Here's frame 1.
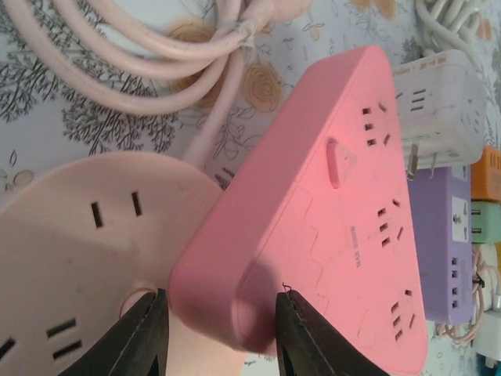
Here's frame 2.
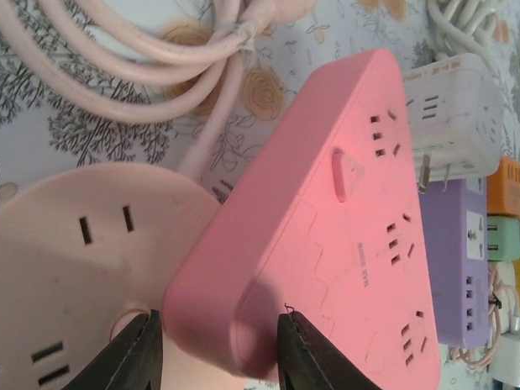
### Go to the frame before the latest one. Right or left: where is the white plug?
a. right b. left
a

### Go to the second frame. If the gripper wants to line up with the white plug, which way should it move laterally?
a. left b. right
b

